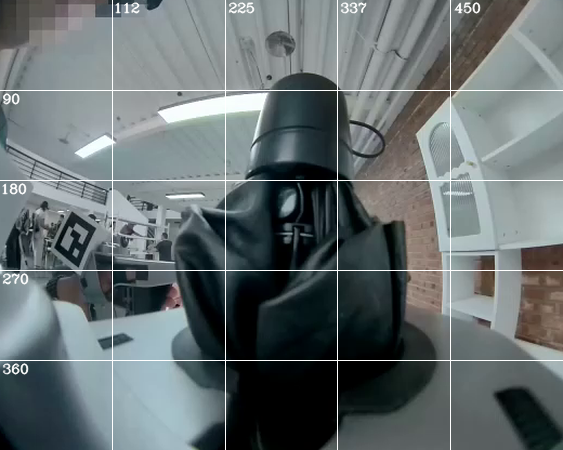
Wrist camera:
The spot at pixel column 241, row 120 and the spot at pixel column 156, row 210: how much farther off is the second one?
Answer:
3.06 meters
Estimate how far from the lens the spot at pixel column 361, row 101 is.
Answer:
1.06 meters
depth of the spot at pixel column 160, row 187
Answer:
3.98 meters
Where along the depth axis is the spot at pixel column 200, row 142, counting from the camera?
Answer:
2.38 meters
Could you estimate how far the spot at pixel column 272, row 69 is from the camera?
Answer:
1.17 meters
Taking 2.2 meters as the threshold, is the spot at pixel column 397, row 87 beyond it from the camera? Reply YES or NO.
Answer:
NO
